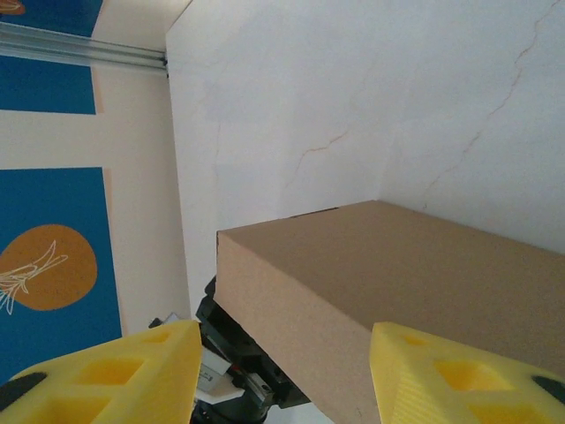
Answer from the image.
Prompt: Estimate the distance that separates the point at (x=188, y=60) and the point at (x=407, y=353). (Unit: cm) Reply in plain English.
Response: Between the point at (x=188, y=60) and the point at (x=407, y=353), the distance is 66 cm.

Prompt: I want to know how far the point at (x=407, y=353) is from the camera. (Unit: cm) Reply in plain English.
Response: Seen from the camera, the point at (x=407, y=353) lies at a depth of 7 cm.

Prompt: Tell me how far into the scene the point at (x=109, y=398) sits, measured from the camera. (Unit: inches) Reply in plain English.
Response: The z-distance from the camera to the point at (x=109, y=398) is 2 in.

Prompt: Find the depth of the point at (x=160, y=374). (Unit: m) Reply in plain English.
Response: The distance between the lens and the point at (x=160, y=374) is 0.06 m.

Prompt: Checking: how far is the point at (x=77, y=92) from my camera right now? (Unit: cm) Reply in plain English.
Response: The point at (x=77, y=92) appears at a camera distance of 69 cm.

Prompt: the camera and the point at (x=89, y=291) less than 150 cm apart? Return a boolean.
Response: true

